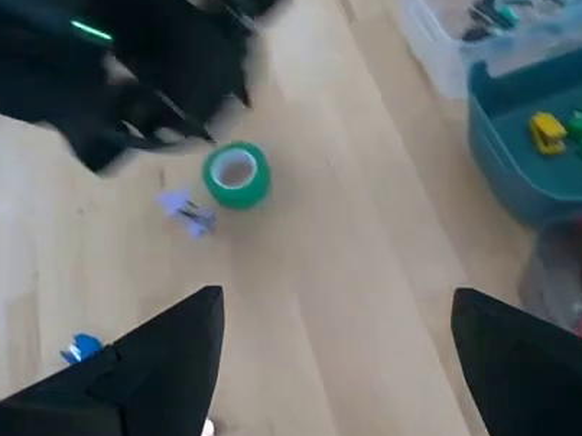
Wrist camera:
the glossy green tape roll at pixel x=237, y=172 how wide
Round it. Roughly 6 centimetres.
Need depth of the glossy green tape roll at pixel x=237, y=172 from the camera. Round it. Roughly 45 centimetres.
